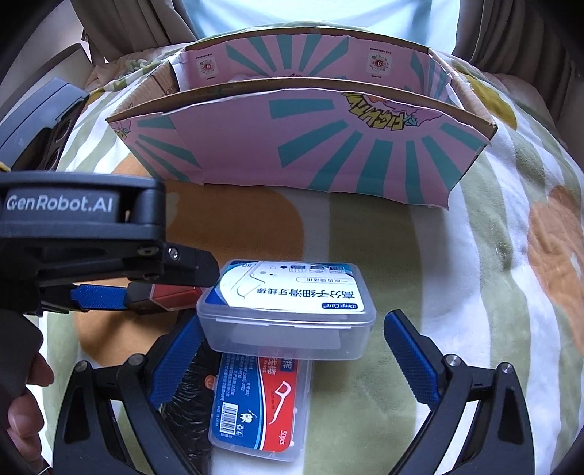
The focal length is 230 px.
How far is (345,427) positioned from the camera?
0.343 feet

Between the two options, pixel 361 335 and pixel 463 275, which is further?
pixel 463 275

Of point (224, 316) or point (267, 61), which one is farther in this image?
point (267, 61)

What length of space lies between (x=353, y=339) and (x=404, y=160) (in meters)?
0.125

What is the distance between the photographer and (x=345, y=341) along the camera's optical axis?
3.83 inches

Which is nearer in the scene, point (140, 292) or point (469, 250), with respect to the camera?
point (140, 292)

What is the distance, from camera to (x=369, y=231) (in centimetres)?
16.6

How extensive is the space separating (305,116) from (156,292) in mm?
148

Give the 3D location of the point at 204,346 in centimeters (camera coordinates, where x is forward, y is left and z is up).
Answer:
(12.3, 5.5, -6.0)

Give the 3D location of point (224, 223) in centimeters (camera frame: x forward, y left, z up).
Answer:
(17.7, 5.6, 2.2)

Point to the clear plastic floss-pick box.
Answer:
(288, 314)

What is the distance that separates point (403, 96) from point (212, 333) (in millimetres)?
165

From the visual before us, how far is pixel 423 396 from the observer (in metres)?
0.062

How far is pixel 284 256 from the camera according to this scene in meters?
0.161

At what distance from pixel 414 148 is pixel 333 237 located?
0.293 feet

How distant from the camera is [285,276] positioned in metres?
0.122

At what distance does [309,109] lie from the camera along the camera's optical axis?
11.6cm

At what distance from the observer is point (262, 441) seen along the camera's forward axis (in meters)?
0.086
